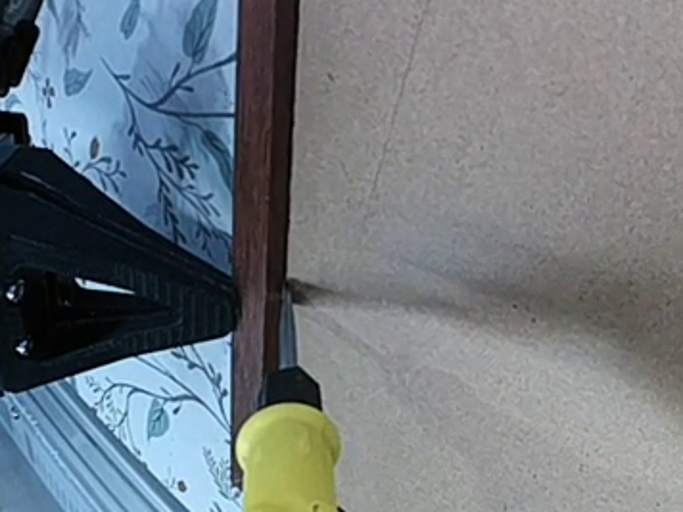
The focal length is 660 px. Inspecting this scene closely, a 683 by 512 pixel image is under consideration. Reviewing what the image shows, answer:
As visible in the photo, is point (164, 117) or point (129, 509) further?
point (129, 509)

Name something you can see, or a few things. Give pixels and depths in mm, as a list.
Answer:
- grey steel blade (288, 334): 184 mm

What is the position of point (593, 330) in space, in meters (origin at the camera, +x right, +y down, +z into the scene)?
(0.049, 0.014, 0.120)

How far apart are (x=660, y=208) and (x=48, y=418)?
41.2 centimetres

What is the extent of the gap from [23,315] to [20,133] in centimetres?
7.3

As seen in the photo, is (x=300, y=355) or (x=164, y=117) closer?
(x=300, y=355)

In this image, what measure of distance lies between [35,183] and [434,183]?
114 mm

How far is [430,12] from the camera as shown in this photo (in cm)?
12.8

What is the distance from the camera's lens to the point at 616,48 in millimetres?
104

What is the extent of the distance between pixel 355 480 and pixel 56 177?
123mm

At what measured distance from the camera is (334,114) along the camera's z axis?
15.3 cm

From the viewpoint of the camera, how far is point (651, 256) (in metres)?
0.109

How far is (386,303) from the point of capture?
0.511 feet

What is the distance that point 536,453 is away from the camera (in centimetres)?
13.4

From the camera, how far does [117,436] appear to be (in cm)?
31.8

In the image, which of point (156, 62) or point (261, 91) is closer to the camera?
point (261, 91)

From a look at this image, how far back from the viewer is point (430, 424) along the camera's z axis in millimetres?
154

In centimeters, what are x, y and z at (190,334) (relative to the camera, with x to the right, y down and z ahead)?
(-4.4, 2.3, 18.6)
